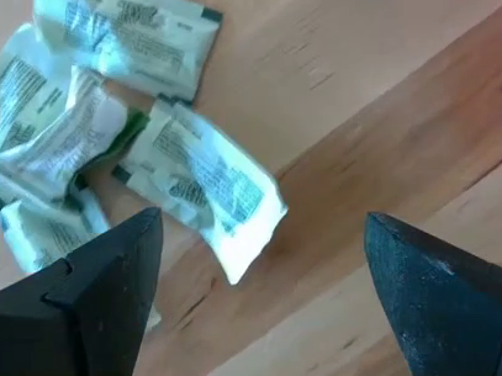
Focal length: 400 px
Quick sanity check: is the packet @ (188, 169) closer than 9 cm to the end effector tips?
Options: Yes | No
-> Yes
